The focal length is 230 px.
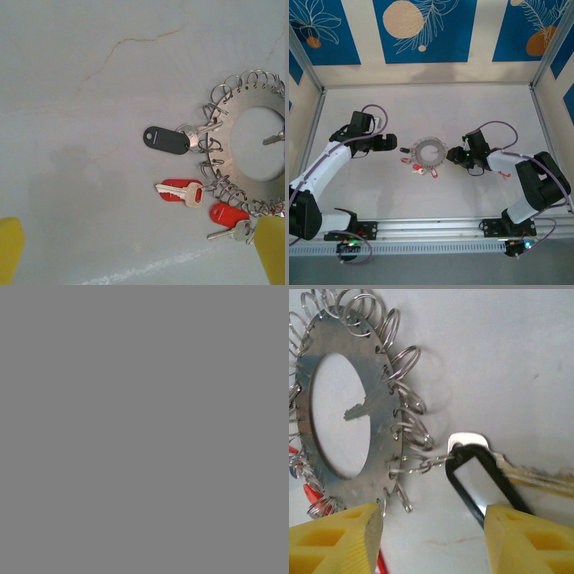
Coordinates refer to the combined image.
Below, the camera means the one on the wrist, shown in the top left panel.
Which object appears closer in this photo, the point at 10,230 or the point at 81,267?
the point at 10,230

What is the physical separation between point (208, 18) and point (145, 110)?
5.15 inches

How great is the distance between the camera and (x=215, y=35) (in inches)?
10.34

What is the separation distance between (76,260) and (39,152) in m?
0.103

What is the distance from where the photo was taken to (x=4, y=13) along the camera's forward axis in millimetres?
201

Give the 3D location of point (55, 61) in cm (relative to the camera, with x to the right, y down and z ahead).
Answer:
(-8.0, -7.5, 21.1)

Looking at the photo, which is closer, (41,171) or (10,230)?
(10,230)

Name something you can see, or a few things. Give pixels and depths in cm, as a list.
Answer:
- black-tagged key [167, 140]: 23.6 cm

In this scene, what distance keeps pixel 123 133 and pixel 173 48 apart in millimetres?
106

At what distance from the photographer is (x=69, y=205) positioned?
20.8 centimetres

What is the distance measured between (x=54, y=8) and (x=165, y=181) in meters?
0.197

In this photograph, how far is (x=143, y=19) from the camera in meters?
0.238

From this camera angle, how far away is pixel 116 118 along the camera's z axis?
0.225 m

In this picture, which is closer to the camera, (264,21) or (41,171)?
(41,171)

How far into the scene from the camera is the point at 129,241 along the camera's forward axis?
223 mm

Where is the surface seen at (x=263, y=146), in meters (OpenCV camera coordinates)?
(0.141, 0.004, 0.274)

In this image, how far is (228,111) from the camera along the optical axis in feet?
0.860

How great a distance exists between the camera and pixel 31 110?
0.203 meters
